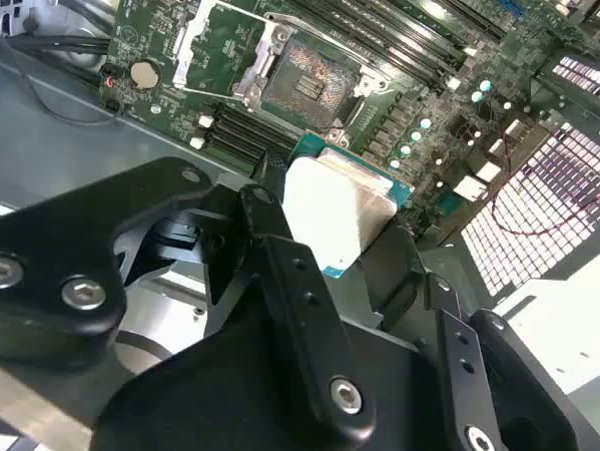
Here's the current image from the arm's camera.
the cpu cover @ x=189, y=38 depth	24 centimeters.
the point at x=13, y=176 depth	22 centimeters.
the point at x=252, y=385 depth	7 centimeters.
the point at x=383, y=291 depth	13 centimeters.
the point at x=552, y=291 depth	22 centimeters.
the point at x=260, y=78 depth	29 centimeters.
